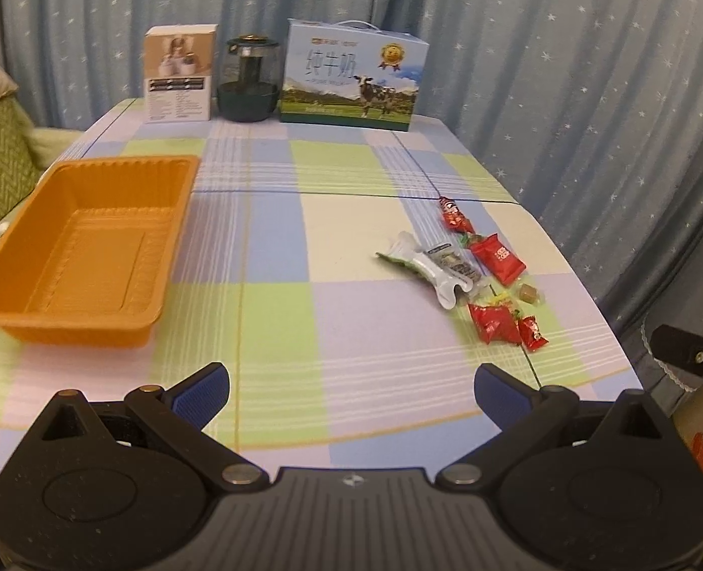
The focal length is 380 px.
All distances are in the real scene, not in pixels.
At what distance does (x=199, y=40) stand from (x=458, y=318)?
0.633 metres

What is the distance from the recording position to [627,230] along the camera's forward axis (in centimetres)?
97.6

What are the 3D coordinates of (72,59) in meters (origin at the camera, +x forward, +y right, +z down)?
(0.827, -0.949, -0.755)

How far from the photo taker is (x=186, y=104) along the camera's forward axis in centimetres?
61.4

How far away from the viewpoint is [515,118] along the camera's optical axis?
88.0 cm

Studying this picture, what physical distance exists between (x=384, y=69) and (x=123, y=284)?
0.606m

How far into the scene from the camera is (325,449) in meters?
0.272

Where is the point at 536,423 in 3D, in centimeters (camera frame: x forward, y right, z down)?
(7.4, 4.2, 3.2)

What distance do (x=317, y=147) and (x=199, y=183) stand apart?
0.227 m

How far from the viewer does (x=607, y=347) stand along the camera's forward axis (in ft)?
1.305

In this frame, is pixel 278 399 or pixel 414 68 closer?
pixel 278 399

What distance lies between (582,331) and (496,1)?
793 millimetres

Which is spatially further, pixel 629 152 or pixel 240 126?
pixel 629 152

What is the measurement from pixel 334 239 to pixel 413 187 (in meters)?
0.204

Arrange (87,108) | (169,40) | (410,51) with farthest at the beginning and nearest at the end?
1. (87,108)
2. (410,51)
3. (169,40)

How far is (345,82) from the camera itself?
0.658m

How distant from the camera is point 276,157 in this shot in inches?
22.64

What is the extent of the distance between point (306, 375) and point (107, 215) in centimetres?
33.6

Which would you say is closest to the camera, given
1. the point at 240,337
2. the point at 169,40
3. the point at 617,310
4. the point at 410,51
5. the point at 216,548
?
the point at 216,548

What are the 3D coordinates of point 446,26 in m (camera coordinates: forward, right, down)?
(0.743, 0.233, -0.632)

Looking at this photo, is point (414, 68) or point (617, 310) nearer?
point (414, 68)

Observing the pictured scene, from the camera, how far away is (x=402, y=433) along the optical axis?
0.959 ft

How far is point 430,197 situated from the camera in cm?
56.9
